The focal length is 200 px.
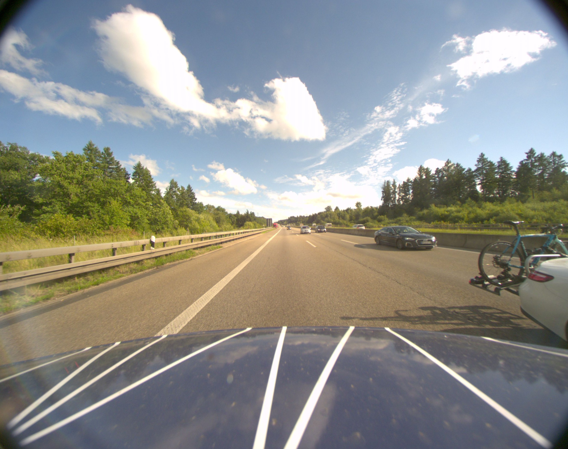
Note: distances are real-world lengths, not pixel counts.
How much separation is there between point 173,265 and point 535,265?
1061 centimetres

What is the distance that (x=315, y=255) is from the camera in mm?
10923

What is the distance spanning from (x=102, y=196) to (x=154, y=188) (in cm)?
3590

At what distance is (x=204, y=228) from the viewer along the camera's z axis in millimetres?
44110

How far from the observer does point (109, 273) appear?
21.0ft

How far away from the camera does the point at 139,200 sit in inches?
1760

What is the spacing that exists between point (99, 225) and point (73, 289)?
1500cm

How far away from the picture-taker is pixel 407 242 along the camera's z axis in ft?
40.6

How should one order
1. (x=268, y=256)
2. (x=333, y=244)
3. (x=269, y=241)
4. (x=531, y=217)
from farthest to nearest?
1. (x=531, y=217)
2. (x=269, y=241)
3. (x=333, y=244)
4. (x=268, y=256)

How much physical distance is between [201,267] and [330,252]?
7348 millimetres

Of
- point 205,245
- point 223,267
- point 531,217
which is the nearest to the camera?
point 223,267

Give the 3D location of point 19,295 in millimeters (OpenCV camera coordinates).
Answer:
(-5772, 1486, 4330)

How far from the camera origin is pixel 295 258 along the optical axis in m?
10.1

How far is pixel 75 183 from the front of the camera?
37.6 m

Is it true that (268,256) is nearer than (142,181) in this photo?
Yes

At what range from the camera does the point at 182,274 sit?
739 cm

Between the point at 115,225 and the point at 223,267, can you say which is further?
the point at 115,225

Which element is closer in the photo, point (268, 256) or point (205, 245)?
point (268, 256)

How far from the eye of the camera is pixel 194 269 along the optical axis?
27.2 feet

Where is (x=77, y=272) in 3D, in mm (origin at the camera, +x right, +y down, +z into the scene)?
(-5434, 1198, 5226)

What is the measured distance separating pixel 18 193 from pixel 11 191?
3791 millimetres

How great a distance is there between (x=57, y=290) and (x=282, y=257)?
26.3 feet

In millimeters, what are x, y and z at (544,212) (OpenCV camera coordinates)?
(64147, -3451, 49428)
